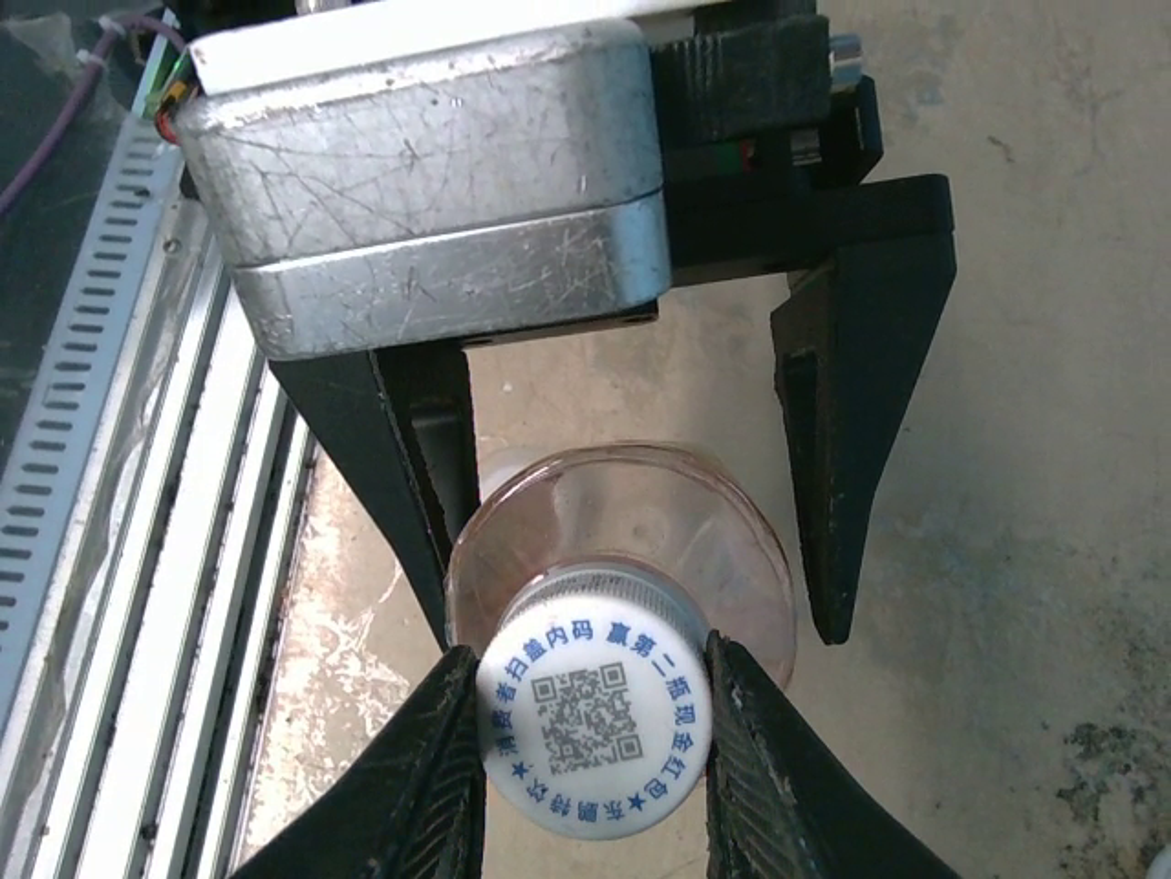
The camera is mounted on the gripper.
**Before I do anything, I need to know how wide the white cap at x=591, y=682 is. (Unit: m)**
0.025 m.

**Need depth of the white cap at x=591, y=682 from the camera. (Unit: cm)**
8.6 cm.

